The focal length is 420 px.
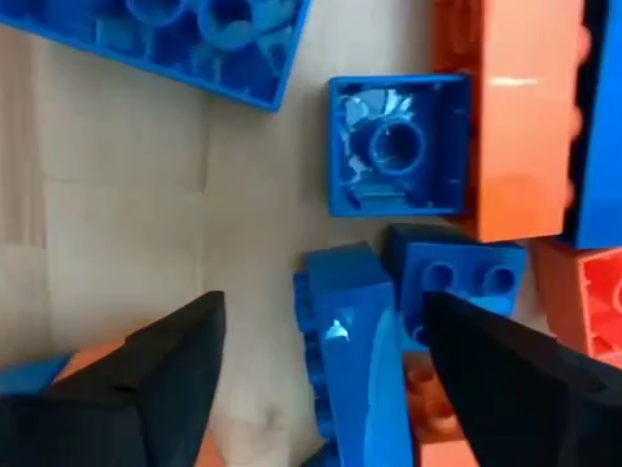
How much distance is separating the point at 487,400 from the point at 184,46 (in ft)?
0.31

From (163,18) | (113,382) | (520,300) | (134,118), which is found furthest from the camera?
(520,300)

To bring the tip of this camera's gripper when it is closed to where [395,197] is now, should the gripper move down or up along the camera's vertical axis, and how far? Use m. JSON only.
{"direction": "up", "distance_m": 0.027}

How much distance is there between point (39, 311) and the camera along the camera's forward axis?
0.12m

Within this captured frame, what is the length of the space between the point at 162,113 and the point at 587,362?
0.11m

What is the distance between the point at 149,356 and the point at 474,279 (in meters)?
0.08

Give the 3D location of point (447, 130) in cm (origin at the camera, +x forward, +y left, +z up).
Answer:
(9.2, -2.9, 2.2)

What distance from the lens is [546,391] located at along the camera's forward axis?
67 millimetres

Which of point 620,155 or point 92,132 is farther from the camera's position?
point 92,132

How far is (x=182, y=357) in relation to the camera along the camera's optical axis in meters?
0.07

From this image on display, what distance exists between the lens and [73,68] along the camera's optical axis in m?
0.11

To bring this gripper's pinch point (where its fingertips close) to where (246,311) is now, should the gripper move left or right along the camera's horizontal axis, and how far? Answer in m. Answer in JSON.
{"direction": "left", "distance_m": 0.025}

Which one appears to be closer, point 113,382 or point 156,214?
point 113,382

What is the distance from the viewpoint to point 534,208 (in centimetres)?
9.2

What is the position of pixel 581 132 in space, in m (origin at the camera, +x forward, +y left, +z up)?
(0.091, -0.057, 0.021)

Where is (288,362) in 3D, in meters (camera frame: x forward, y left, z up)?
(0.135, 0.007, -0.042)

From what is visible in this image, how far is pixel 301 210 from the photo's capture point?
0.396ft

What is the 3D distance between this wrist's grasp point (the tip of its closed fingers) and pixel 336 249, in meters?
0.02

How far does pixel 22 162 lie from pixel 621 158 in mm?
147

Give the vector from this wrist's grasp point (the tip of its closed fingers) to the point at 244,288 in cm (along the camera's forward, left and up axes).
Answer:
(1.7, 2.5, 0.2)

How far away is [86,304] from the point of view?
4.91 inches

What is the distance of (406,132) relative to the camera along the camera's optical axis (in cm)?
9.2

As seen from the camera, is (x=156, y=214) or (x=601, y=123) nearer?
(x=601, y=123)

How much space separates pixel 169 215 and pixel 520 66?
0.09 m

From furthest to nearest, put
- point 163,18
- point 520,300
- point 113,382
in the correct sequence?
point 520,300 > point 163,18 > point 113,382

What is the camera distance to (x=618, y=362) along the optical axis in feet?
0.43
